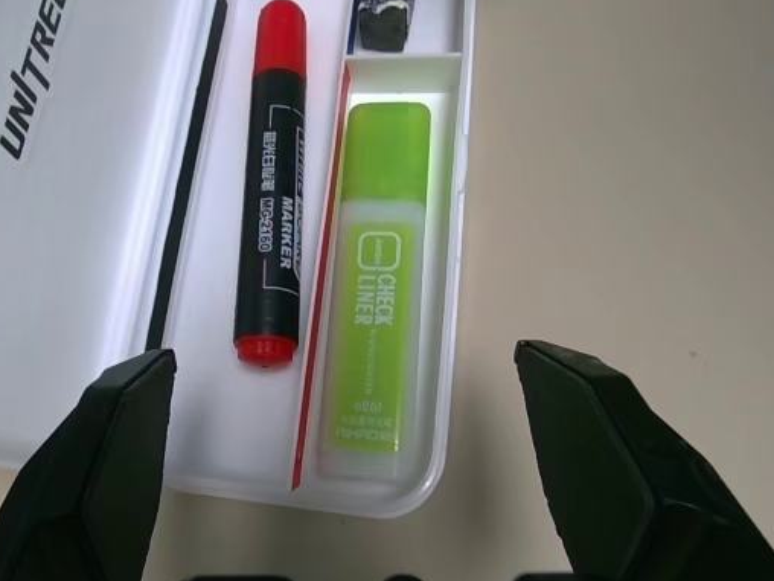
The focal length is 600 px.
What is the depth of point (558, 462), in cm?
10.4
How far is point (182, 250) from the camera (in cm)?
18.5
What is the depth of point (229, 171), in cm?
19.1
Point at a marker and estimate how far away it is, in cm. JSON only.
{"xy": [270, 261], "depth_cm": 16.9}
